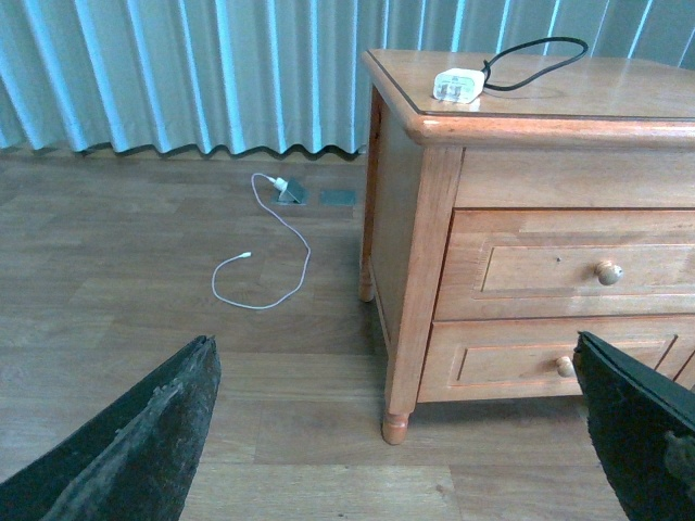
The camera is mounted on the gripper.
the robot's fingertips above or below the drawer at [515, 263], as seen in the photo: below
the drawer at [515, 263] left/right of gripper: right
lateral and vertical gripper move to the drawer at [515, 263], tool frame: right 17.6 cm, down 16.4 cm
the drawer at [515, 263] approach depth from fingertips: 33.5 cm
